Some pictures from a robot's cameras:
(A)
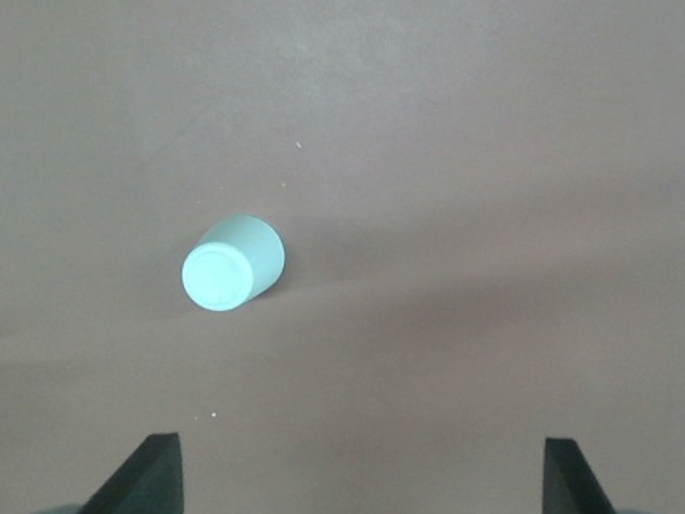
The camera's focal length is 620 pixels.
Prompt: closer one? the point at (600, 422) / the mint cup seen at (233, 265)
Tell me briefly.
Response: The mint cup seen at (233, 265), I think.

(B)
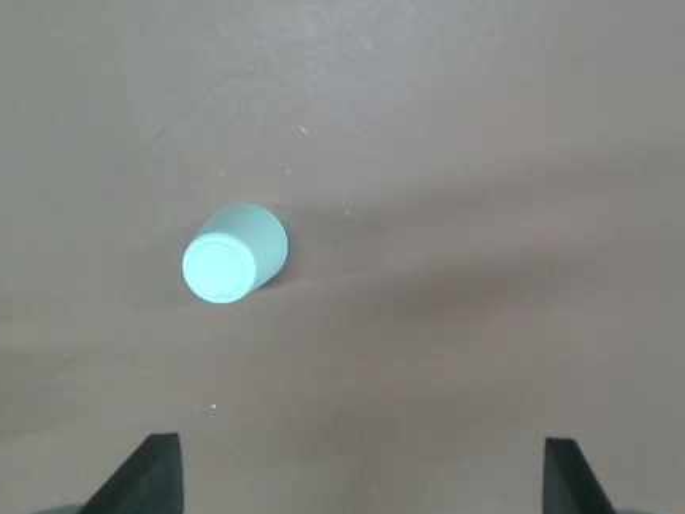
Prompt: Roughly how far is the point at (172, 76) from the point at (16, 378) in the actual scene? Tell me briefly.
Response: Roughly 32.1cm.

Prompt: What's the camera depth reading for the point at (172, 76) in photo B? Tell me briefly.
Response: Estimated at 52.6cm.

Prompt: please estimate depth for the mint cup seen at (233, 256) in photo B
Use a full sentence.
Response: The camera is 47.0cm from the mint cup seen at (233, 256) in photo B.

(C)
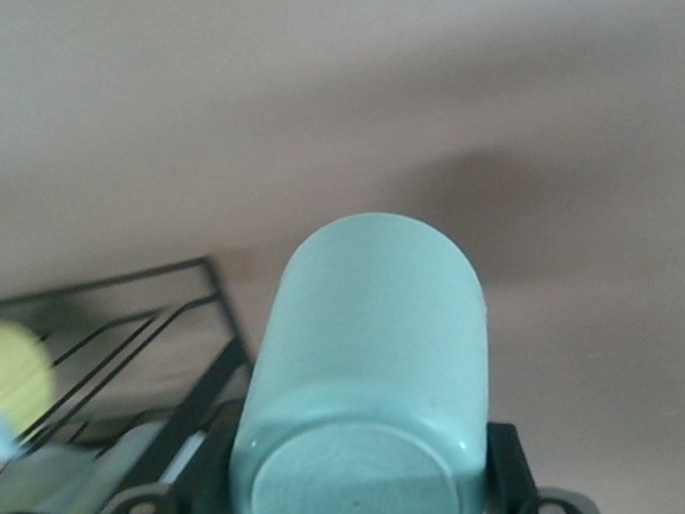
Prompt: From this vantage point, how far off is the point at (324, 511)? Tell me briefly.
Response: Roughly 13.0cm from the viewpoint.

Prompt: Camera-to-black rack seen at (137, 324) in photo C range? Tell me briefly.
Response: Roughly 44.0cm.

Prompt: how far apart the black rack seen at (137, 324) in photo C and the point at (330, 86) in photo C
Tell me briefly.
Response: My estimate is 21.6cm.

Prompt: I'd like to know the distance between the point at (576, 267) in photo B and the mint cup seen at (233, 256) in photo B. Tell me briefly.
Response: The distance is about 29.6cm.

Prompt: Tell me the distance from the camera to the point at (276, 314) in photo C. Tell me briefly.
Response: Somewhere near 16.5cm.

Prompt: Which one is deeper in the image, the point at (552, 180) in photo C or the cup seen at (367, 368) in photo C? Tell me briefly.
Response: I'd go with the point at (552, 180) in photo C.

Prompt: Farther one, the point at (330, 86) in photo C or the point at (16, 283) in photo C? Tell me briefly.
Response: The point at (16, 283) in photo C sits farther back.

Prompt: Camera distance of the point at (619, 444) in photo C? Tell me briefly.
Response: It's roughly 40.2cm from the lens.

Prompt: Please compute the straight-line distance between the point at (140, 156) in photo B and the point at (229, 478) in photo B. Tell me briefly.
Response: I'd say 31.7cm.

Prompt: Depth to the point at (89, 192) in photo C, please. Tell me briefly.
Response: Estimated at 40.9cm.

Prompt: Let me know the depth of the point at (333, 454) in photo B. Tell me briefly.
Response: Close to 60.2cm.

